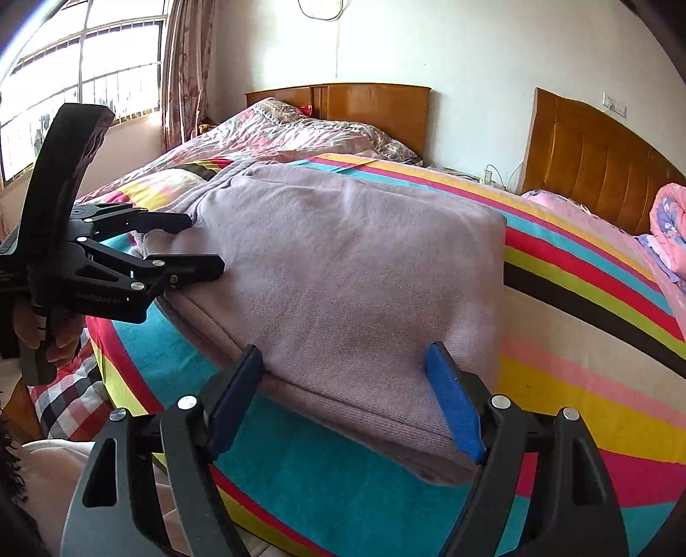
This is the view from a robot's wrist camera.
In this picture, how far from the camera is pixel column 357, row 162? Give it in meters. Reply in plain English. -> The range from the camera to pixel column 357, row 162 is 0.516m.
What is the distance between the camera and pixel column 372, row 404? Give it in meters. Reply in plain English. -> Measured from the camera, pixel column 372, row 404 is 0.096m away.
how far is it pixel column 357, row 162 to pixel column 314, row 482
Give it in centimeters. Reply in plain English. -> From pixel column 357, row 162 to pixel column 314, row 482 it is 54.8cm.
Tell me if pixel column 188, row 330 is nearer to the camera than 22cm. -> Yep.
